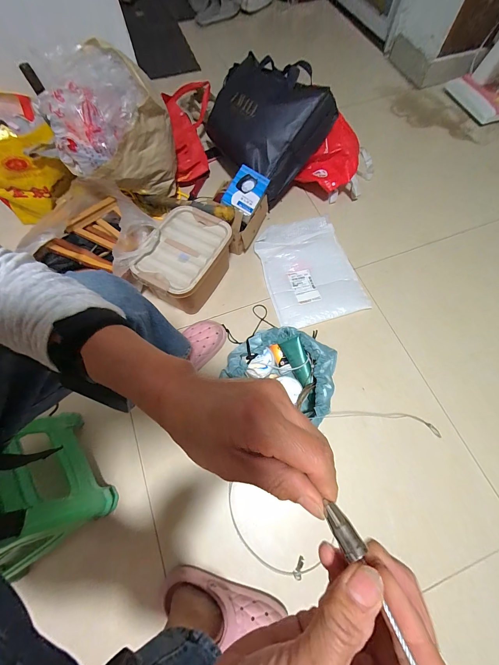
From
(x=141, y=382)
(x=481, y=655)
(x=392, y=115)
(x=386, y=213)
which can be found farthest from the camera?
(x=392, y=115)

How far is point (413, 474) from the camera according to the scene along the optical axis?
2.315 feet

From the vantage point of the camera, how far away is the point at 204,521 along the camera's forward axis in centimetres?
64.2

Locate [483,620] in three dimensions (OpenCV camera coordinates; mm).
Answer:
(539, 662, 625)

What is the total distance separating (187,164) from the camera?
3.230 ft

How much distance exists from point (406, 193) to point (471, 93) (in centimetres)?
62.4

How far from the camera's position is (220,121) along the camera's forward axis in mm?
1006

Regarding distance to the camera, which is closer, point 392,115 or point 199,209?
point 199,209

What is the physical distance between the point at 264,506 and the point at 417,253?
91.8 centimetres

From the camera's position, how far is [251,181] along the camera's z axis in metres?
0.81

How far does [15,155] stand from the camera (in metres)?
0.73

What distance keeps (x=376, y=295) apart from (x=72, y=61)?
1.02 meters

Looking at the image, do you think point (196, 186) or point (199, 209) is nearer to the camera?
point (199, 209)

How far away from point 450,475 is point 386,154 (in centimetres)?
117.0

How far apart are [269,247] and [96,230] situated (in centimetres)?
55.1

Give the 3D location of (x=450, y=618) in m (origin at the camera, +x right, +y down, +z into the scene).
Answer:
(0.479, 0.682, 0.648)

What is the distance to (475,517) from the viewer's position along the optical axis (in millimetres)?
650

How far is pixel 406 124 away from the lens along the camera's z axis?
3.835 ft

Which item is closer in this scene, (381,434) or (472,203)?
(381,434)

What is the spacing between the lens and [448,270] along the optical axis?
904mm

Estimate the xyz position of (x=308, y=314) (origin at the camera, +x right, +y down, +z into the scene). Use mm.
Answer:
(183, -56, 834)

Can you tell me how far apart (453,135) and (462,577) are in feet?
5.09

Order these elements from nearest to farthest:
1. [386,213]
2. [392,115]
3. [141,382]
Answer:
[141,382], [386,213], [392,115]
